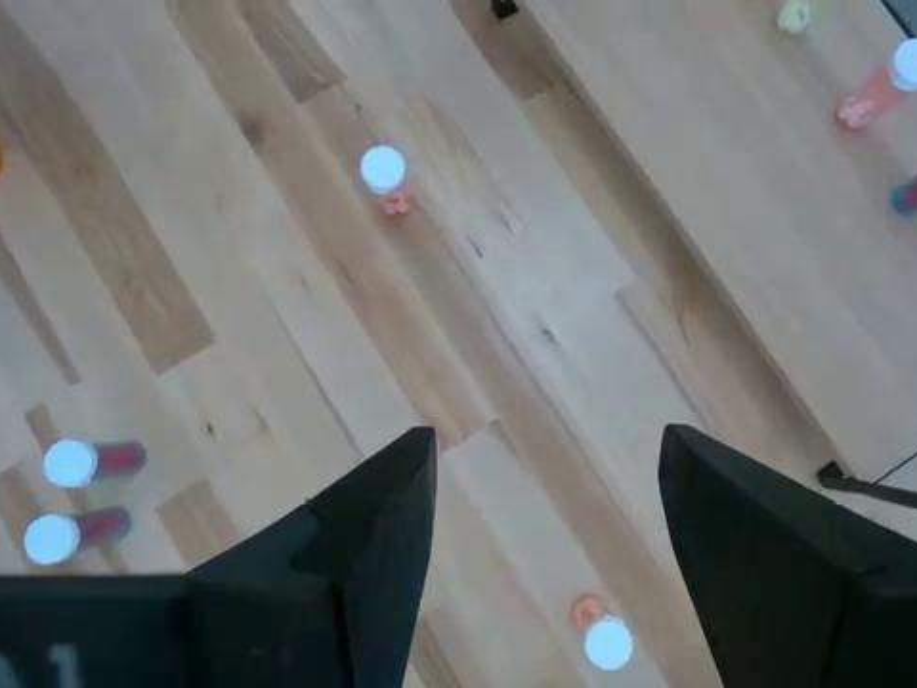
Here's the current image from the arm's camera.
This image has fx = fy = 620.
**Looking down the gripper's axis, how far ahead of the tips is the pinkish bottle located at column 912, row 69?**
27.1 centimeters

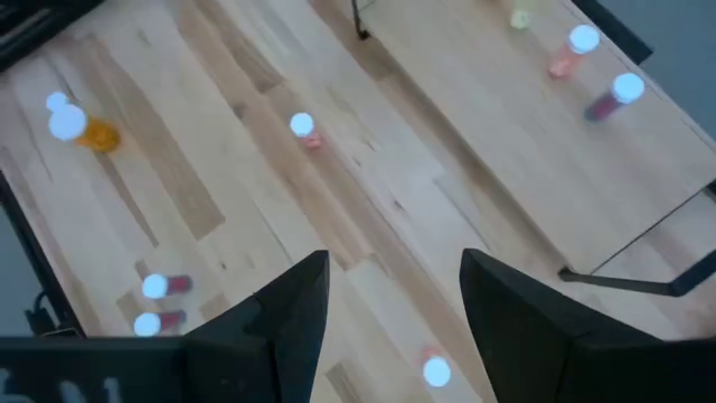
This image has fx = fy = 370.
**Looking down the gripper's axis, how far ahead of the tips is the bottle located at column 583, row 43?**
29.1 centimeters

